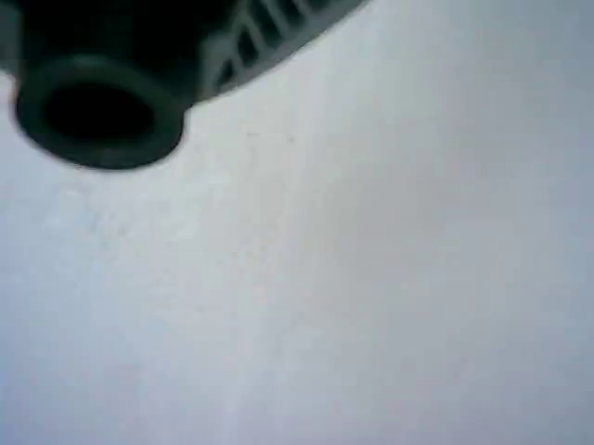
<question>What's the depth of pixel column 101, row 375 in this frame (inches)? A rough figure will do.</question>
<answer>11</answer>
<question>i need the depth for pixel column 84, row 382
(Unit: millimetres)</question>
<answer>288</answer>
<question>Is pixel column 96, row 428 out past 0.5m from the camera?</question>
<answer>no</answer>
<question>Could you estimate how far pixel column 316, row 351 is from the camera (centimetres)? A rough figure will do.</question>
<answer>30</answer>
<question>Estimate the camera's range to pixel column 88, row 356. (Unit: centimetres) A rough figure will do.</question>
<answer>29</answer>
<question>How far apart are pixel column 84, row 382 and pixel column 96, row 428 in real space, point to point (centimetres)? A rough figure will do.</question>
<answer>3</answer>
